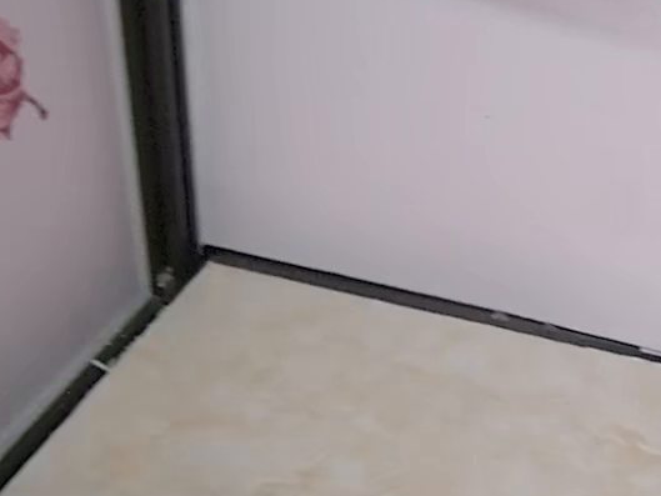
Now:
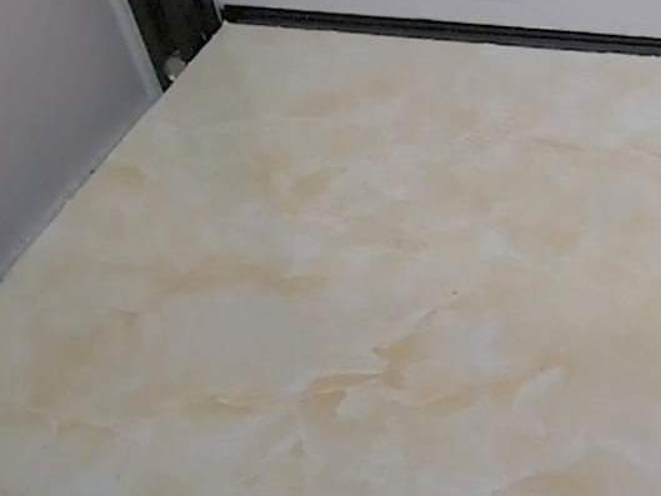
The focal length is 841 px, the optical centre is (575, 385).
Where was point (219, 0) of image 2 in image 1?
[201, 241]
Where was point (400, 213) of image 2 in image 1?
[313, 397]
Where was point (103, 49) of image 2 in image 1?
[123, 266]
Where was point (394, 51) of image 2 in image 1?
[316, 296]
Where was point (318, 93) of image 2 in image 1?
[267, 317]
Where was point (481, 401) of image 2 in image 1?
out of view
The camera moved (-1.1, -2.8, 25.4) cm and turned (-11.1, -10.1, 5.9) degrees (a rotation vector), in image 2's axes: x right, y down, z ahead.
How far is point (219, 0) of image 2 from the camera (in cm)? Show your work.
Match in image 1: (201, 241)
Lens distortion: small, but non-square pixels can throw off triangulation
Depth ~ 44.0 cm
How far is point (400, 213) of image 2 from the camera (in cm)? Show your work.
Match in image 1: (313, 397)
Lens distortion: small, but non-square pixels can throw off triangulation
Depth ~ 31.4 cm
